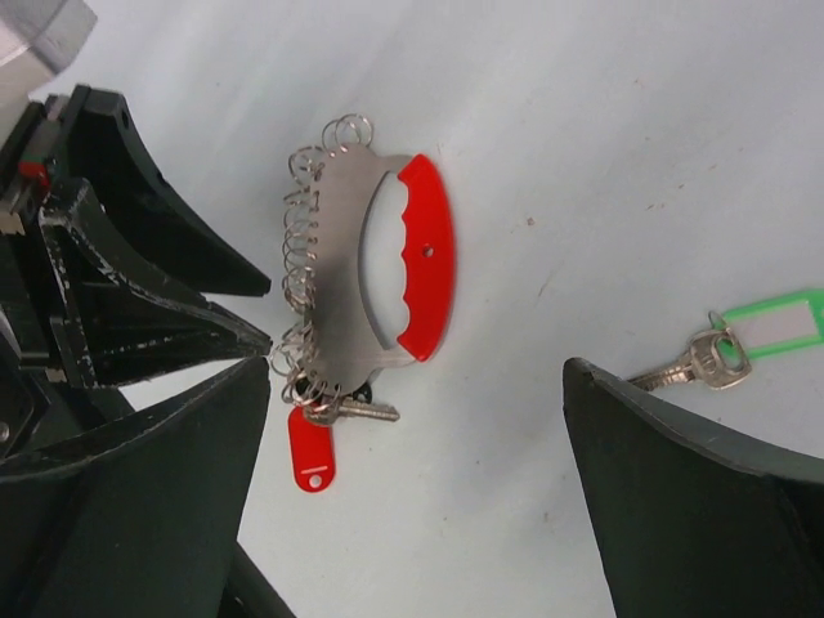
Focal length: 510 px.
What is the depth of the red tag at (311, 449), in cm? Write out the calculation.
Physical span ≈ 3.8 cm
Opposite edges: (309, 423), (316, 492)
Span in pixels = sqrt((316 - 309)^2 + (492 - 423)^2) = 69 px
Distance from the camera = focal length * physical span / span in pixels = 510 * 3.8 / 69 = 28.1 cm
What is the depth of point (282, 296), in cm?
31.1
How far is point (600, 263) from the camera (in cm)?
24.4
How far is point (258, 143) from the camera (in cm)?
34.0
